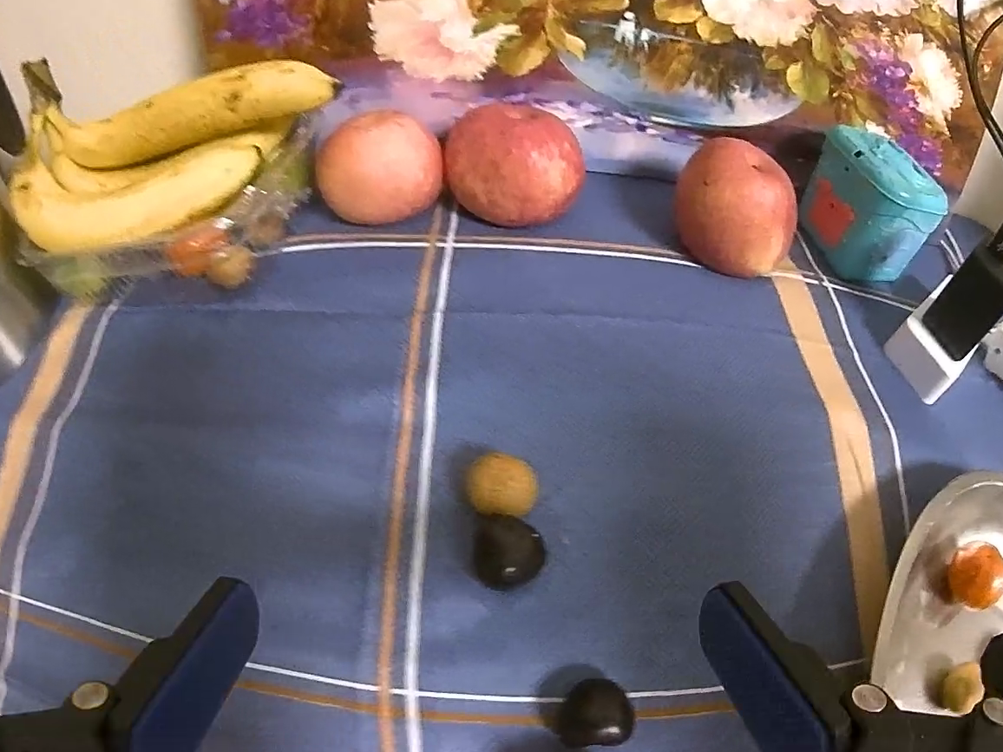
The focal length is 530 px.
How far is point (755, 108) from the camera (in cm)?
27.2
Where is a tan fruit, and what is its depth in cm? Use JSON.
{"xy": [502, 484], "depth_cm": 19.3}
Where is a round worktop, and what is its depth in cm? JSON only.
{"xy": [258, 423], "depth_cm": 22.5}
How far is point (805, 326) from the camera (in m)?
0.26
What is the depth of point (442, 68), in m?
0.27
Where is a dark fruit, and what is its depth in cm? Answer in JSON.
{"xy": [596, 711], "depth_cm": 15.4}
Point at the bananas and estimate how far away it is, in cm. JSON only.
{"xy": [162, 163], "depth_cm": 24.0}
